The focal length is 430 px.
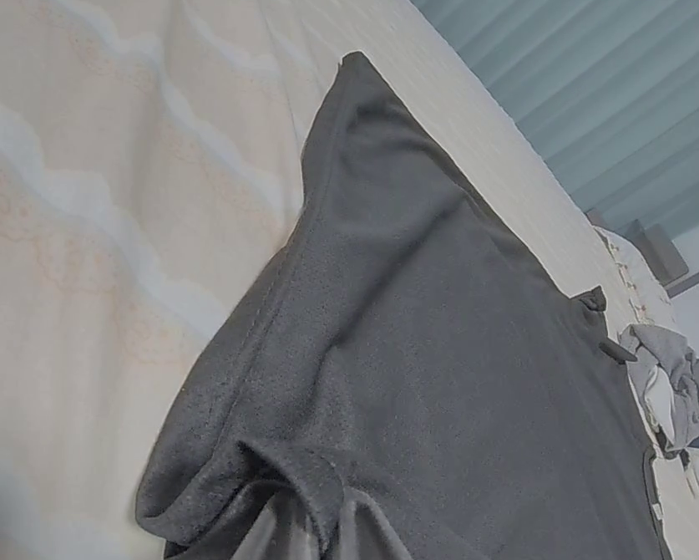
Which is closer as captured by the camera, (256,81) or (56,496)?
(56,496)

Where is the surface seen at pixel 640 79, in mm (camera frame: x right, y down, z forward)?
(1127, -755, 1399)

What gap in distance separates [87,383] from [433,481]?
14.0 cm

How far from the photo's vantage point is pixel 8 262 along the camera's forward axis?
9.1 cm

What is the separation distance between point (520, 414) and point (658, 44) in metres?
1.755

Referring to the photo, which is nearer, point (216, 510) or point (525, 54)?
point (216, 510)

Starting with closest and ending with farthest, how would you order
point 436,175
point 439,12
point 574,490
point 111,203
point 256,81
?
point 111,203 < point 256,81 < point 574,490 < point 436,175 < point 439,12

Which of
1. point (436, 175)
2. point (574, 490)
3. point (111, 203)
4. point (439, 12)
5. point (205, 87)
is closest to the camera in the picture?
point (111, 203)

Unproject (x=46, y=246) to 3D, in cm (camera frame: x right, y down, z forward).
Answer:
(-8.1, -0.9, 10.0)

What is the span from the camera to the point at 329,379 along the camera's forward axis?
0.496 feet

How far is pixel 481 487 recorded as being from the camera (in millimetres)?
194

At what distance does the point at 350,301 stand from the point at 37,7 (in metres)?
0.178

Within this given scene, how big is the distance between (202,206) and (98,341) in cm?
6.9

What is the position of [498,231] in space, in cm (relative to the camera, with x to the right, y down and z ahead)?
(14.1, -4.5, 40.0)

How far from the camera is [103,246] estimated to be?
0.369ft

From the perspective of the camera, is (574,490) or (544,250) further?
(544,250)

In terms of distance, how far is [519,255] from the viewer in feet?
1.383

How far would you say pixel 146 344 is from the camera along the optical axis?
112mm

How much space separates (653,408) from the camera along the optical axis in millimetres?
633

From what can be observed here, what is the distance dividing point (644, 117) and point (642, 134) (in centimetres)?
7.2

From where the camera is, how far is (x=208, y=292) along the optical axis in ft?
0.449

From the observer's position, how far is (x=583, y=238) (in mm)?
1052

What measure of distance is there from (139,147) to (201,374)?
83 mm
